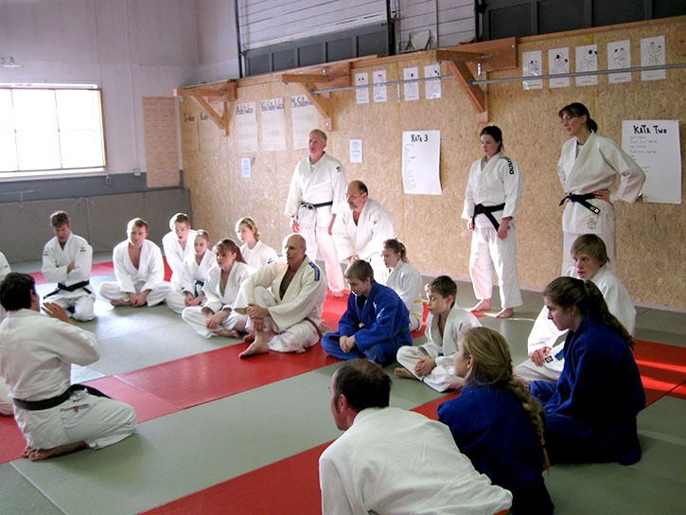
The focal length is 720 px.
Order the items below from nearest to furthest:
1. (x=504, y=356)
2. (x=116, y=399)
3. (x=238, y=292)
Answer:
1. (x=504, y=356)
2. (x=116, y=399)
3. (x=238, y=292)

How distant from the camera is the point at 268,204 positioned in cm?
1104

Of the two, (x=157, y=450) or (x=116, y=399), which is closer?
(x=157, y=450)

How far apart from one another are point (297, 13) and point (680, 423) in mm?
7988

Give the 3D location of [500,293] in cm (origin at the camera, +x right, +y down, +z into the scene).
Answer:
(157, 36, 724)

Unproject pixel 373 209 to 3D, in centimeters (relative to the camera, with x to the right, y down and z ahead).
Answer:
(29, -47, 705)

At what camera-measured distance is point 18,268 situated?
34.4 feet

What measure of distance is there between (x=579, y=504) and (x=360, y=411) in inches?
59.2

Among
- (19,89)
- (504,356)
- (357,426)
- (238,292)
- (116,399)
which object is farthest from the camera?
(19,89)

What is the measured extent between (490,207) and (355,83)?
327cm

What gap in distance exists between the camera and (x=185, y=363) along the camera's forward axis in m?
5.73

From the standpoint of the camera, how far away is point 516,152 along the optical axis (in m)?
7.55

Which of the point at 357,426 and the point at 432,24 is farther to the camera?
the point at 432,24

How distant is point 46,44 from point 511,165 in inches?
318

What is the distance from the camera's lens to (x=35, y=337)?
3855mm

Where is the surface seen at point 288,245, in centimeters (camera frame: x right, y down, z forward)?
(-45, -10, 588)

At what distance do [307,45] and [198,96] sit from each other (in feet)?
7.00

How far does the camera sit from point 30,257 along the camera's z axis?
11.2m

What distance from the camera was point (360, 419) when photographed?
2.35 metres

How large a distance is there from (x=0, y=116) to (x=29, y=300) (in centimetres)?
821

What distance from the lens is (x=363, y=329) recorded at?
5.33 m

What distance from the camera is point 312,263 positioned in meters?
6.14

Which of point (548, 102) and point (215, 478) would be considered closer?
point (215, 478)
